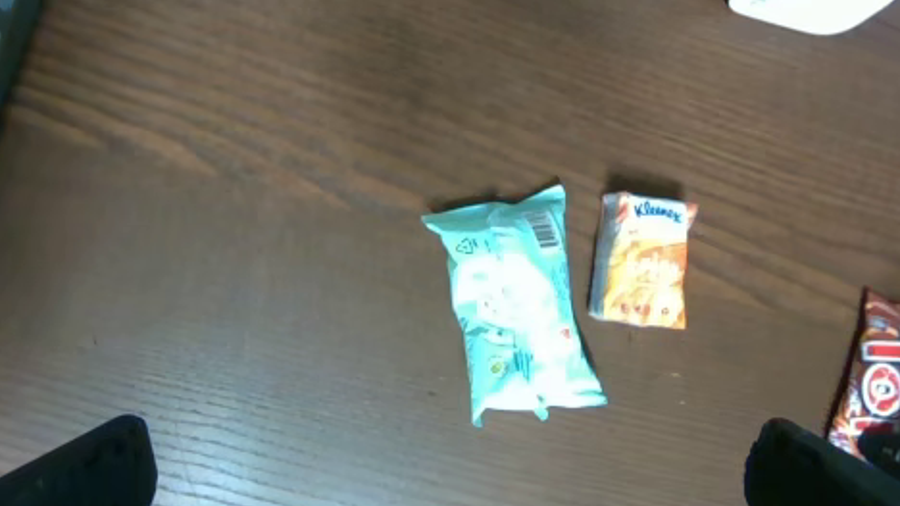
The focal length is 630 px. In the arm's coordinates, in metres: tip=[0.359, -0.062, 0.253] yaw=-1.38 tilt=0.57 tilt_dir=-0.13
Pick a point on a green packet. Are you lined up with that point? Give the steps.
Green packet: pixel (504, 239)
Spot straight below the gripper: (352, 329)
Error right in the picture ≈ 0.078 m
Error up in the picture ≈ 0.050 m
Picture right, in the arm's axes = (cos(yaw), sin(yaw)) = (cos(-1.38), sin(-1.38)) = (0.190, -0.982)
Picture up, in the arm's axes = (-sin(yaw), cos(yaw)) = (0.982, 0.190)
Move = error right * picture right + error up * picture up = 0.078 * (0.190, -0.982) + 0.050 * (0.982, 0.190) = (0.064, -0.067) m
New position = tip + move = (0.359, -0.062) + (0.064, -0.067) = (0.423, -0.129) m
Distance to move = sqrt(0.064^2 + (-0.067)^2) = 0.093 m
Lined up (within 0.02 m)? 0.093 >= 0.02, so no
